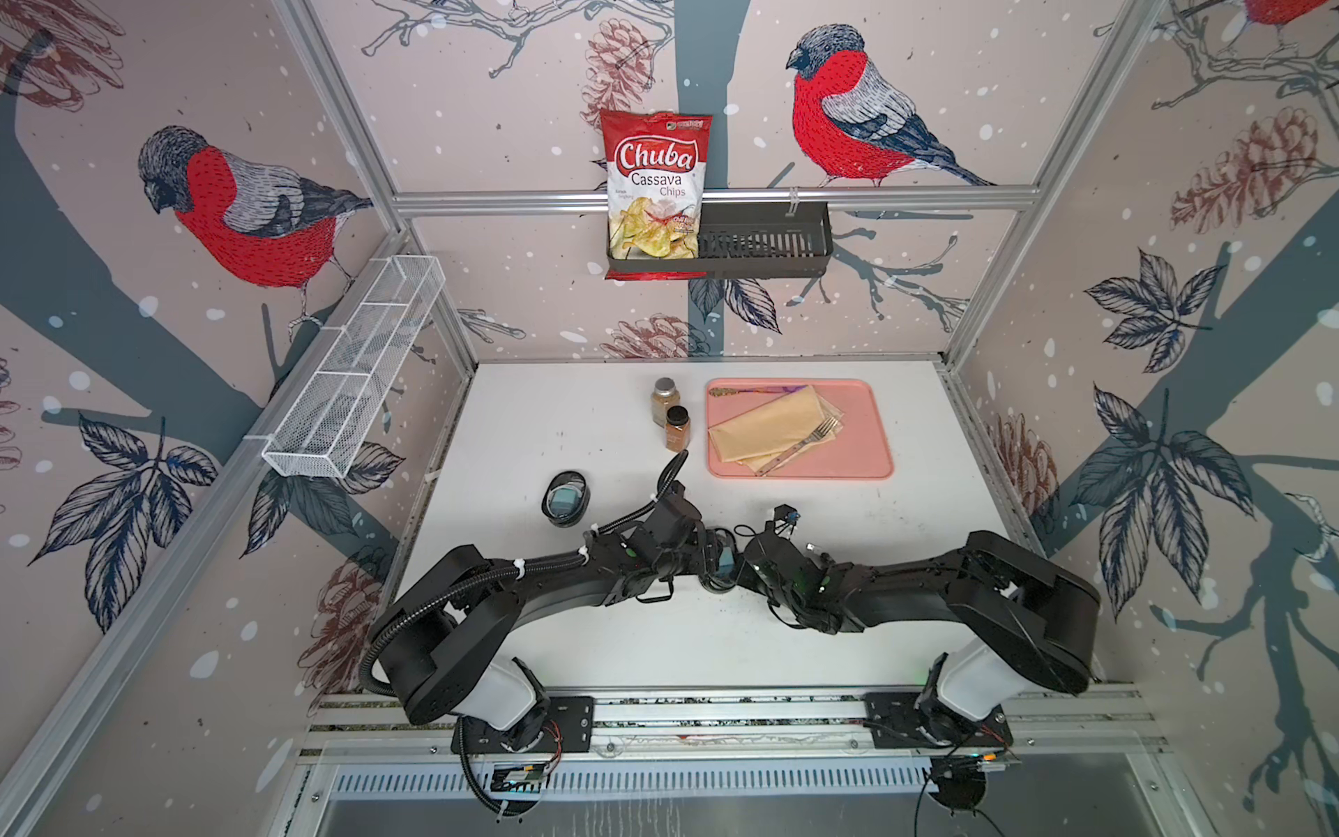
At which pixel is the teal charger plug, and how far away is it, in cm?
(563, 501), 95.7 cm
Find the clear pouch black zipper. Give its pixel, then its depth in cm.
(565, 498), 96.2 cm
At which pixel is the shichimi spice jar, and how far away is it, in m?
(666, 396), 1.038 m
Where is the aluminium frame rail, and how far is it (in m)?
(404, 201), 0.939 m
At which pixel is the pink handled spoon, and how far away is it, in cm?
(722, 392), 116.2 cm
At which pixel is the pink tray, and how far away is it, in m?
(758, 427), 1.092 m
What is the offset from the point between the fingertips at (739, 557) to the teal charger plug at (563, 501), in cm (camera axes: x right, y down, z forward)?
-32.7, -9.0, 4.9
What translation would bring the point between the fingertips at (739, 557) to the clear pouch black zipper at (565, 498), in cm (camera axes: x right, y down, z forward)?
-32.4, -9.6, 5.5
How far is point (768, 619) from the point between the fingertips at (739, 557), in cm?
11.2
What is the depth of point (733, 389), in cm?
116.1
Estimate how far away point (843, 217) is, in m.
1.003
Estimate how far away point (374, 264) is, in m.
0.892
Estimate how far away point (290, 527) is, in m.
0.726
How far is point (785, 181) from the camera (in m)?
0.952
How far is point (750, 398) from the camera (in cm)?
115.1
